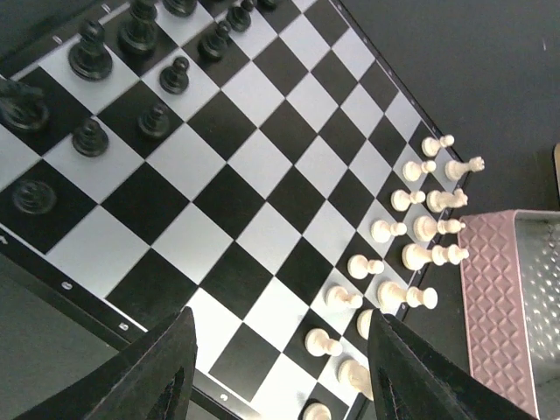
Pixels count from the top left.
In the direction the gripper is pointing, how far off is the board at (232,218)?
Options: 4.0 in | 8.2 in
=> 4.0 in
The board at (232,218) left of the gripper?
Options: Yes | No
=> Yes
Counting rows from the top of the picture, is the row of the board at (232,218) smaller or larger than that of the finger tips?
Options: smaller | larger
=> smaller
